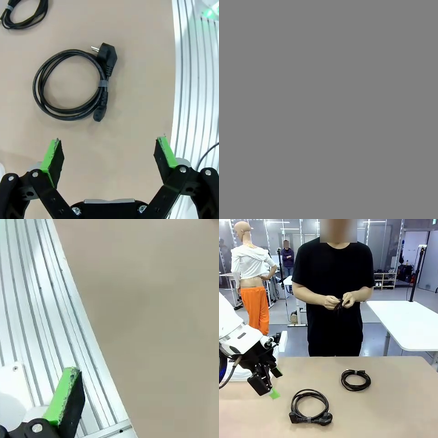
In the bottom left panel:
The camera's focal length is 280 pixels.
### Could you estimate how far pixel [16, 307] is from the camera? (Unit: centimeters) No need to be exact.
Estimated at 63 cm.

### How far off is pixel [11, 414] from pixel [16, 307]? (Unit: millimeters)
Best guess: 270 mm.

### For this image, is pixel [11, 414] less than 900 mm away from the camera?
Yes

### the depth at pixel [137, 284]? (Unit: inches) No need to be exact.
About 18 in.

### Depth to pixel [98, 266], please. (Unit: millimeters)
474 mm from the camera.

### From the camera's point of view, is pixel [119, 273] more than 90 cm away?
No

